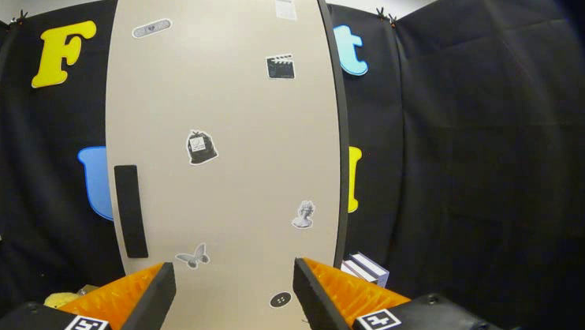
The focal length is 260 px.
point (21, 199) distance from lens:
0.498 metres
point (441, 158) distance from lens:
0.925 metres
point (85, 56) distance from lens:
0.576 metres
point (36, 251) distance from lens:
0.515 metres
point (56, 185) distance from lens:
0.573 metres
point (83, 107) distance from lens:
0.596 metres
